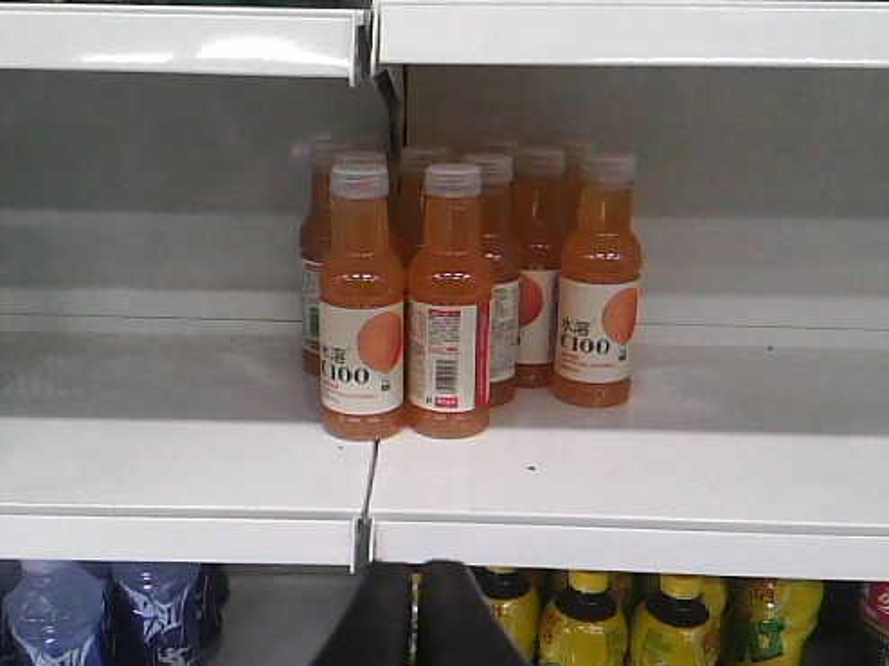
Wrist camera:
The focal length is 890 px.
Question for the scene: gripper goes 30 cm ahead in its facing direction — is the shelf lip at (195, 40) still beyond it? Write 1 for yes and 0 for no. 1
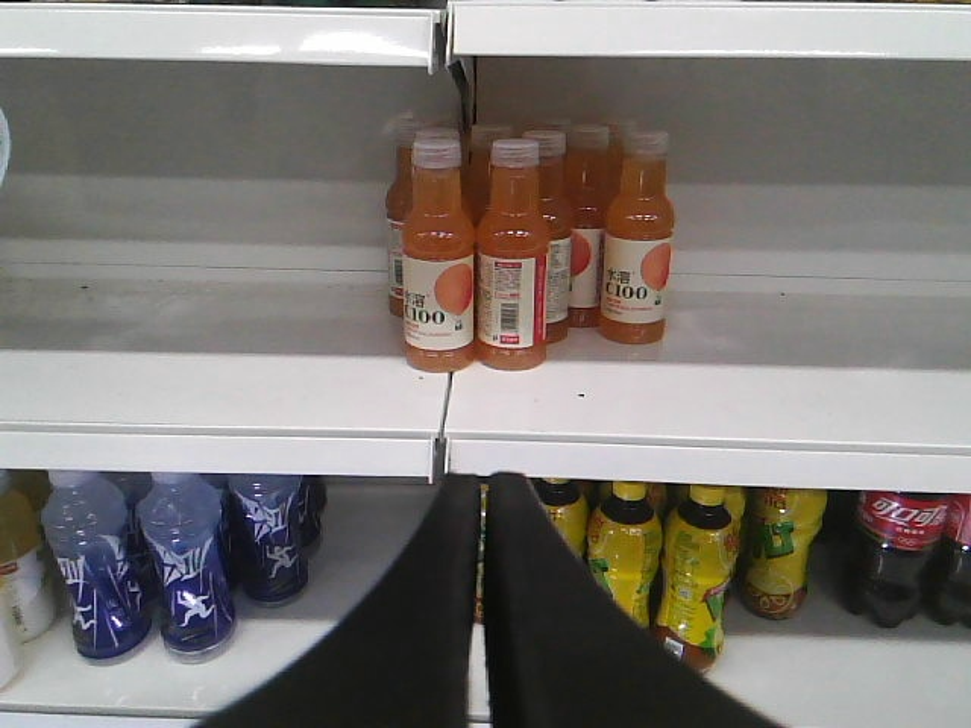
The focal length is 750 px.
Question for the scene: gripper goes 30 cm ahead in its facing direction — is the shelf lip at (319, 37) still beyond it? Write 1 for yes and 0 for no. 1
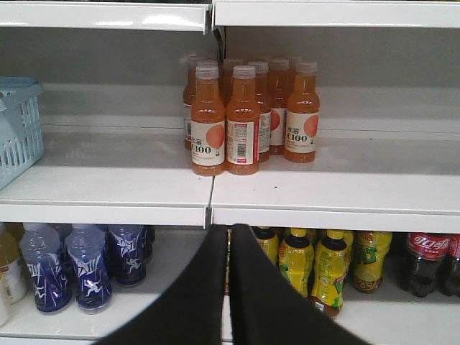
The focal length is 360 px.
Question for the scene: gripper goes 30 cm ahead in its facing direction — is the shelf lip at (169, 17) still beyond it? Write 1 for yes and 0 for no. 1
